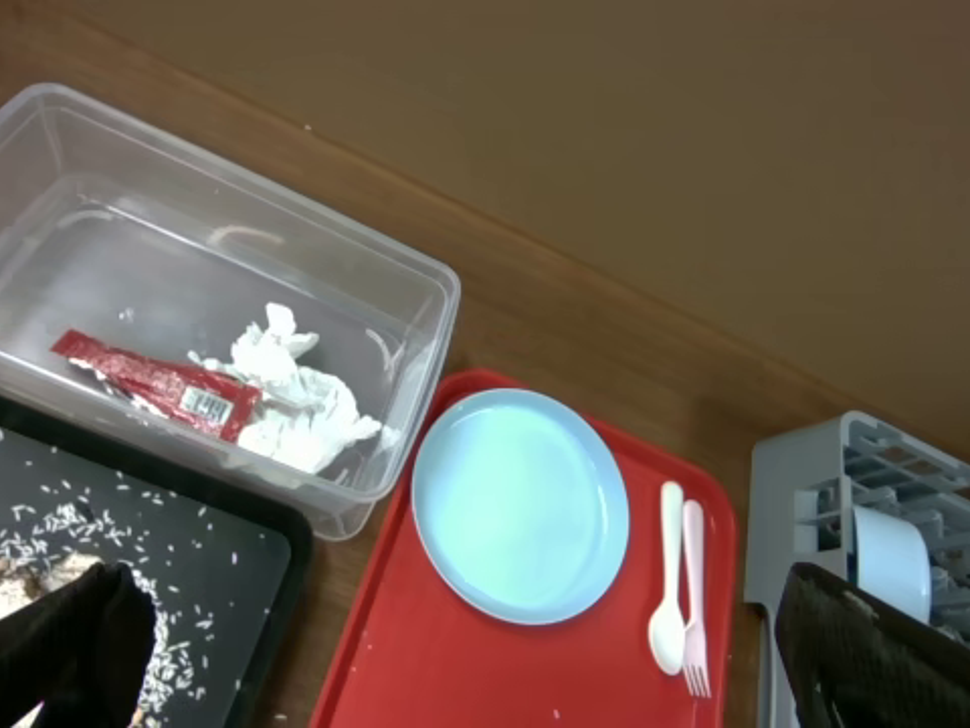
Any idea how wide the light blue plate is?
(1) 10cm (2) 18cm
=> 2
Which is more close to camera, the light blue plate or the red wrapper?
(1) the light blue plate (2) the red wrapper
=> 2
